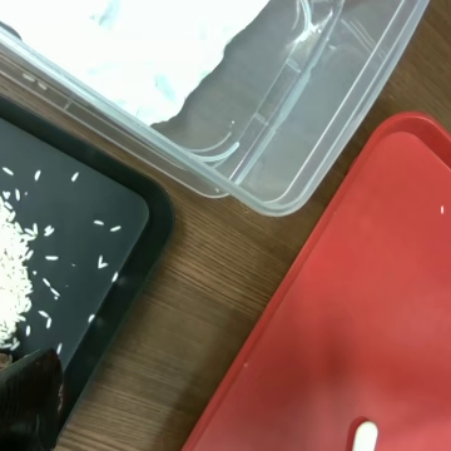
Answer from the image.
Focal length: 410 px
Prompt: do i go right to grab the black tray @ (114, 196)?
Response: no

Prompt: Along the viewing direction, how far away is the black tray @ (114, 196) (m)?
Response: 0.259 meters

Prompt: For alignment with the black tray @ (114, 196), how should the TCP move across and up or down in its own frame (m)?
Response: left 0.095 meters, down 0.024 meters

